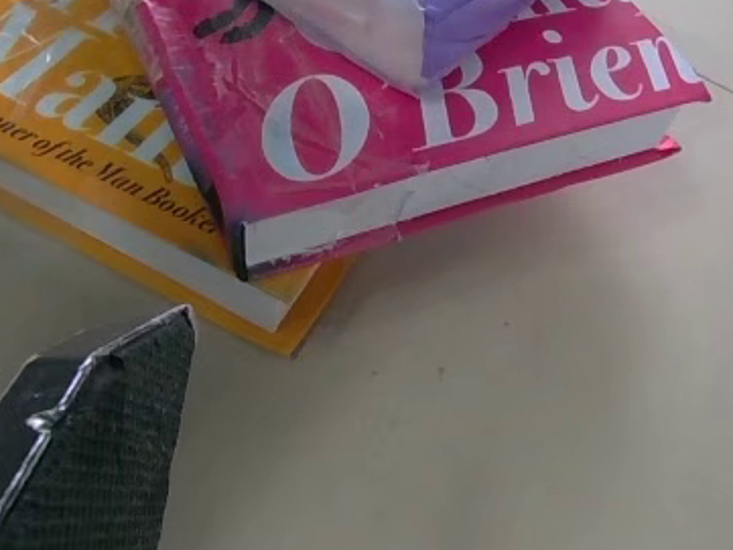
1. Work out how far the spot at x=366, y=47 is from the camera's viewpoint.
a: 19 centimeters
b: 39 centimeters
a: 19 centimeters
2. quick q: the spot at x=147, y=74 under 46 centimeters from the cam?
a: No
b: Yes
b: Yes
3. Say how far the spot at x=287, y=350 is from the spot at x=327, y=370. A rough figure will do.
1 centimeter
